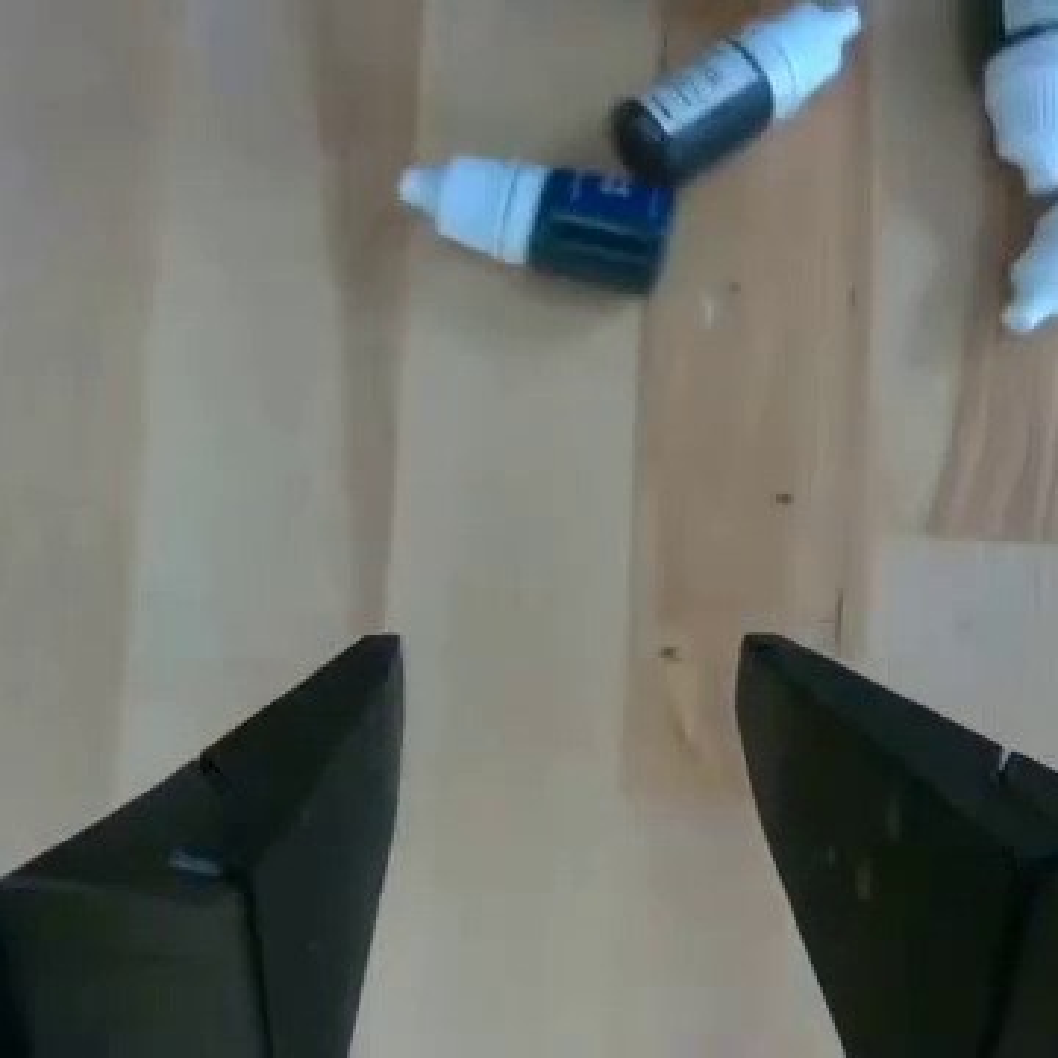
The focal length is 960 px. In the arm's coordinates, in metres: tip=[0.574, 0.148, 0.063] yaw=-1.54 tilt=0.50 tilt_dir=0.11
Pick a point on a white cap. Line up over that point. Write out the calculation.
White cap: pixel (1038, 77)
Spot straight below the gripper: (573, 676)
Gap right in the image ~ 0.083 m
Gap up in the image ~ 0.106 m
Image right, in the arm's axes = (cos(yaw), sin(yaw)) = (cos(-1.54), sin(-1.54)) = (0.031, -1.000)
Image up, in the arm's axes = (-sin(yaw), cos(yaw)) = (1.000, 0.031)
Move = gap right * image right + gap up * image up = 0.083 * (0.031, -1.000) + 0.106 * (1.000, 0.031) = (0.109, -0.080) m
Goal = tip + move = (0.574, 0.148) + (0.109, -0.080) = (0.683, 0.068) m
Distance to move = sqrt(0.109**2 + (-0.080)**2) = 0.135 m
Lined up to begin with (within 0.02 m)? 0.135 >= 0.02, so no
